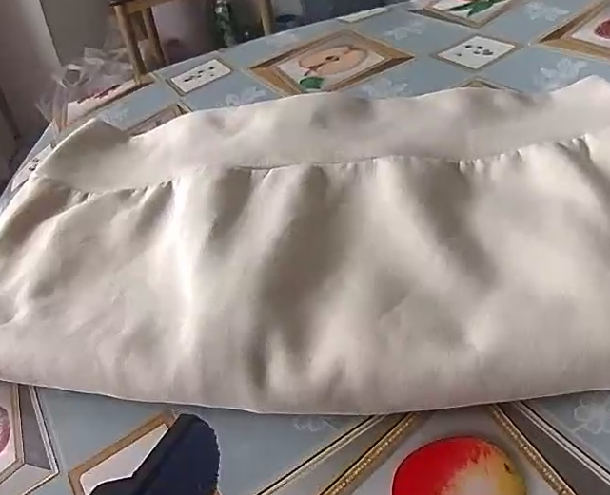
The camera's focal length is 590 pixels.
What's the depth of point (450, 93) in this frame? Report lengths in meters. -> Maybe 0.386 meters.
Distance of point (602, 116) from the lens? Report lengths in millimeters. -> Its depth is about 322 millimeters.
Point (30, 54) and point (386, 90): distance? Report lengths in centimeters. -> It's about 150.9 centimeters.
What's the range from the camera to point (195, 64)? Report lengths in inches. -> Close to 25.2 inches.
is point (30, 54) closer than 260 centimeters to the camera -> yes
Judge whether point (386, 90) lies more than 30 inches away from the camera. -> no
